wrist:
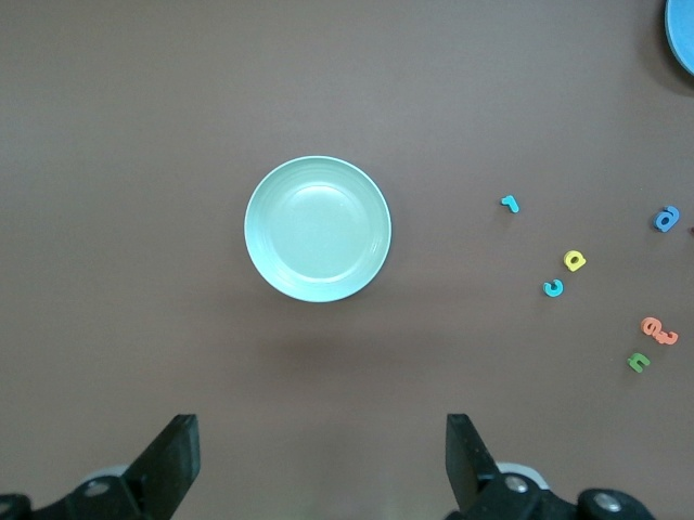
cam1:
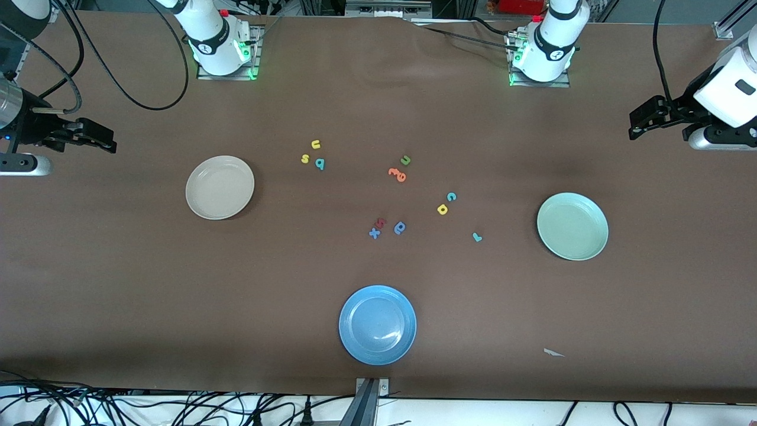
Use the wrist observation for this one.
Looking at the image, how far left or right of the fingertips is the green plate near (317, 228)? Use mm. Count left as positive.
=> +37
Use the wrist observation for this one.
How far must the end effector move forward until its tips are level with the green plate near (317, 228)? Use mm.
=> 430
